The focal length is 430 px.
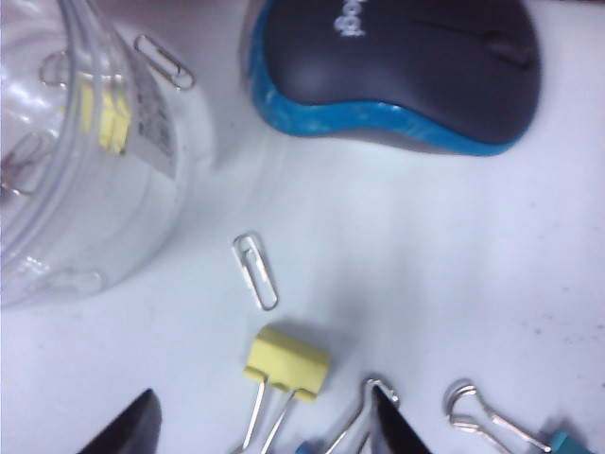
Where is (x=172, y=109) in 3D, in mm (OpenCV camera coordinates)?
(-49, -42, 156)

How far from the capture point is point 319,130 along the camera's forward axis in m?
0.134

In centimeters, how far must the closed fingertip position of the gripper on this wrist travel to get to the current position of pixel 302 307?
5.4

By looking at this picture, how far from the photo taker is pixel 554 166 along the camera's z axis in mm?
153

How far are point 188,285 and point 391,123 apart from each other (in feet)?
0.285

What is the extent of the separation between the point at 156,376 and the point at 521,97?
150 mm

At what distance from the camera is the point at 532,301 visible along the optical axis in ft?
0.486

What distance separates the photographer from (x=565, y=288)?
0.148 m

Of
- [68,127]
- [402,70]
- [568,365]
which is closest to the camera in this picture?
[68,127]

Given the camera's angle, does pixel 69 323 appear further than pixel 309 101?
Yes

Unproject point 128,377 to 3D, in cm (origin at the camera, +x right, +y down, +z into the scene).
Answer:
(-6.1, 5.2, 14.8)

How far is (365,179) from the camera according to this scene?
0.153 m

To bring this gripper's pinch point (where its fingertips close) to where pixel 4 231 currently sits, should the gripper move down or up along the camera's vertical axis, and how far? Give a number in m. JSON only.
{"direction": "up", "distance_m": 0.036}

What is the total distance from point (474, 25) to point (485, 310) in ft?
0.298

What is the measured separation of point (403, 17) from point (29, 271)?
116 millimetres

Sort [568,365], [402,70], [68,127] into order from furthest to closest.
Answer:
[568,365] → [402,70] → [68,127]

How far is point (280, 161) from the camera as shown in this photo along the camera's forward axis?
154mm

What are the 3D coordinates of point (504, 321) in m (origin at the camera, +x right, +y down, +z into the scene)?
(0.067, 0.033, 0.148)

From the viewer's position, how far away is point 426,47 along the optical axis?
12.0 centimetres

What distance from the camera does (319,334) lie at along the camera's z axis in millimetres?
148

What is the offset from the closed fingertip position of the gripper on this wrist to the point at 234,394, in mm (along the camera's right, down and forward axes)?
(-16, 20, 51)

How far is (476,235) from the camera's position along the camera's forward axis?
15.1 cm

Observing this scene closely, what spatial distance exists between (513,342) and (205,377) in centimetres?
10.6

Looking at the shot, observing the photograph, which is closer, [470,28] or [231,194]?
[470,28]

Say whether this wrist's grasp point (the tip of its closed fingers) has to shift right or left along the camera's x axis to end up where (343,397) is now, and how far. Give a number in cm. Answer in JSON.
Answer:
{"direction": "right", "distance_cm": 2.1}

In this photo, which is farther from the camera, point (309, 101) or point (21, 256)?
point (309, 101)
